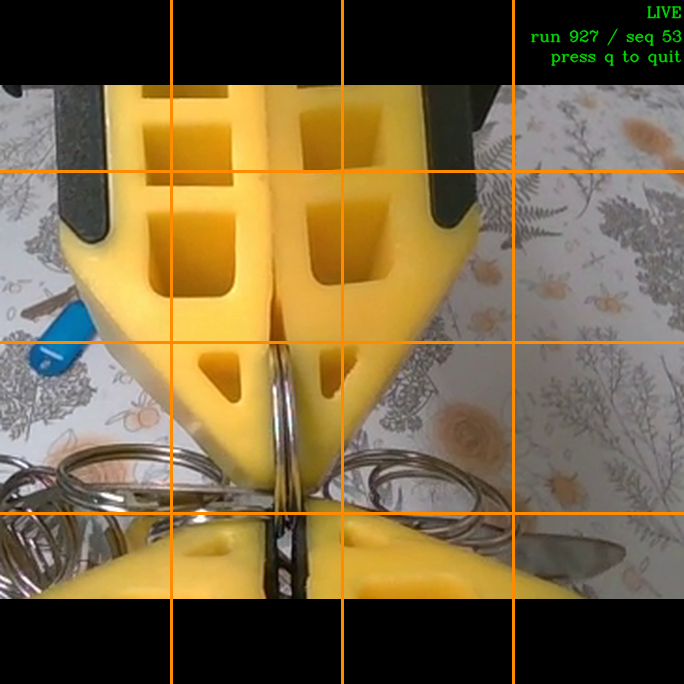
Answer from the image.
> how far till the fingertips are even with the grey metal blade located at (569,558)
18.4 cm
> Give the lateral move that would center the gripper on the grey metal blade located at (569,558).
14.1 cm to the right
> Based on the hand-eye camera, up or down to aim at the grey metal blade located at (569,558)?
down
